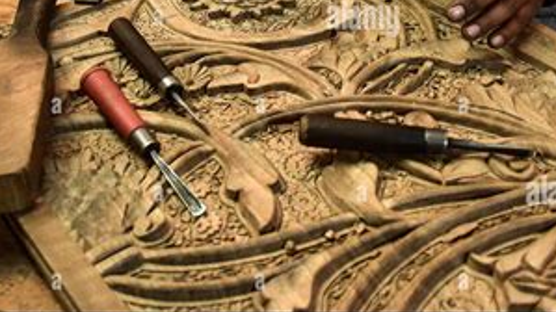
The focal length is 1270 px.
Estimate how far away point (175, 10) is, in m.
1.51
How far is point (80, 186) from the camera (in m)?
1.24
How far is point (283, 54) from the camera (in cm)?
144.4
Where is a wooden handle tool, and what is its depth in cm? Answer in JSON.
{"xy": [6, 112], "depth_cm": 125.1}
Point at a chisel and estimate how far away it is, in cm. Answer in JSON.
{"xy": [389, 138], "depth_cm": 126.9}
